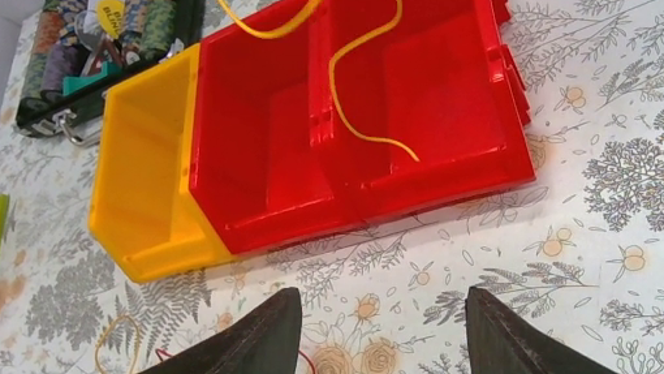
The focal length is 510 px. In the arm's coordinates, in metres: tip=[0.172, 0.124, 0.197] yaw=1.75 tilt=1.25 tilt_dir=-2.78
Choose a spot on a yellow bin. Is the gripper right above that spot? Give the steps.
Yellow bin: pixel (147, 220)
Where the gripper would land: (535, 357)
Error right in the image: about -0.340 m
Error up in the image: about 0.139 m
Image right, in the arm's axes = (cos(yaw), sin(yaw)) = (cos(1.75), sin(1.75)) = (-0.178, 0.984)
Image up, in the arm's axes = (-sin(yaw), cos(yaw)) = (-0.984, -0.178)
Move = error right * image right + error up * image up = -0.340 * (-0.178, 0.984) + 0.139 * (-0.984, -0.178) = (-0.076, -0.359) m
Goal = tip + move = (0.172, 0.124) + (-0.076, -0.359) = (0.096, -0.235) m
Length of the move = sqrt((-0.076)^2 + (-0.359)^2) = 0.367 m
Lined up (within 0.02 m)? 0.367 >= 0.02, so no
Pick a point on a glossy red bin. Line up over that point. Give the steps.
Glossy red bin: pixel (280, 175)
Where the gripper would land: (535, 357)
Error right in the image: about -0.204 m
Error up in the image: about 0.165 m
Image right, in the arm's axes = (cos(yaw), sin(yaw)) = (cos(1.75), sin(1.75)) = (-0.178, 0.984)
Image up, in the arm's axes = (-sin(yaw), cos(yaw)) = (-0.984, -0.178)
Move = error right * image right + error up * image up = -0.204 * (-0.178, 0.984) + 0.165 * (-0.984, -0.178) = (-0.126, -0.230) m
Goal = tip + move = (0.172, 0.124) + (-0.126, -0.230) = (0.046, -0.106) m
Length of the move = sqrt((-0.126)^2 + (-0.230)^2) = 0.262 m
Already lined up (within 0.02 m)? 0.262 >= 0.02, so no
